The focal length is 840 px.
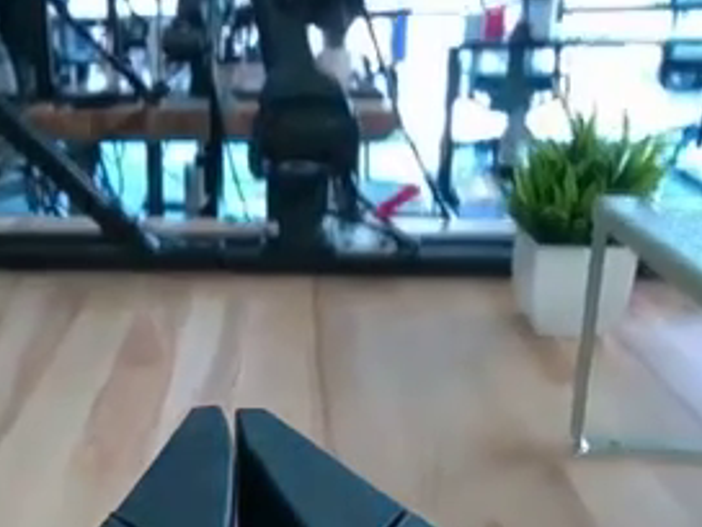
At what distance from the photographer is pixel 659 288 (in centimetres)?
76.0

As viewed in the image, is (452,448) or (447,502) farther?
(452,448)

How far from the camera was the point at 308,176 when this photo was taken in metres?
0.74

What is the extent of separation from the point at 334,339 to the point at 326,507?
54.7 centimetres

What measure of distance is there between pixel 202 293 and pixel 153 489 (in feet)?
2.07

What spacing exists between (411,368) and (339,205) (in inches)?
9.37

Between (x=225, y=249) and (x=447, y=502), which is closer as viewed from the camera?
(x=447, y=502)

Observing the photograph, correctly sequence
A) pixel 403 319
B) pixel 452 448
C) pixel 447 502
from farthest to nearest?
pixel 403 319, pixel 452 448, pixel 447 502

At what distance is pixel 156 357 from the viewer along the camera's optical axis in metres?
0.57

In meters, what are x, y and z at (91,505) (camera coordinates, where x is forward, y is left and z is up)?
(0.400, 0.129, -0.121)

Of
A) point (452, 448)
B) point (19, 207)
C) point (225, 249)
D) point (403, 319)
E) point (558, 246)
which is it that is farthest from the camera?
point (19, 207)

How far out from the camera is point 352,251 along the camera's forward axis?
2.482 ft

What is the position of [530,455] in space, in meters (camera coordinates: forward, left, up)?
(0.484, -0.095, -0.105)

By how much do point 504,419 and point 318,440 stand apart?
0.375 ft

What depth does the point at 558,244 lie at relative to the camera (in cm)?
61.8

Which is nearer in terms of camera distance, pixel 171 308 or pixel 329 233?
pixel 171 308

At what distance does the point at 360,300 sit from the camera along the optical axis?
703 mm

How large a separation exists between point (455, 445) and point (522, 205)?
0.21 metres

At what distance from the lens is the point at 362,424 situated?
0.50 metres

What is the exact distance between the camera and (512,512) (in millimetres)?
430

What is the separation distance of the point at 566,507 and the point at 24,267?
51.7 centimetres

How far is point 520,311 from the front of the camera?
0.69 metres

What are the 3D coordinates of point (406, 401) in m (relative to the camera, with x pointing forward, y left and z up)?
(0.535, -0.032, -0.086)
